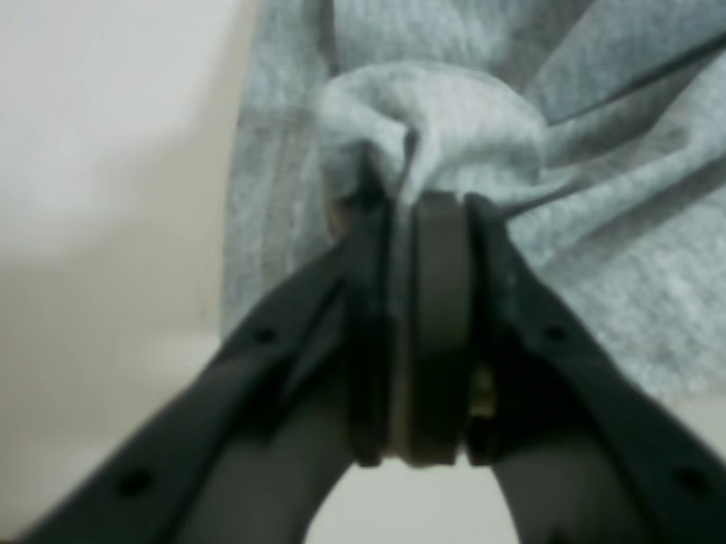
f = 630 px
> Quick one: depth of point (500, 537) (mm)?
roughly 205 millimetres
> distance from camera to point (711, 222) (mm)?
roughly 142 millimetres
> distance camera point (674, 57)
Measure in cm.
roughly 14.6 centimetres
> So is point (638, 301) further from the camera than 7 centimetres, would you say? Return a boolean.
true
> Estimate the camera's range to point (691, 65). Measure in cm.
roughly 14.4 centimetres
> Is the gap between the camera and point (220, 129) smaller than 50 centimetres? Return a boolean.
true
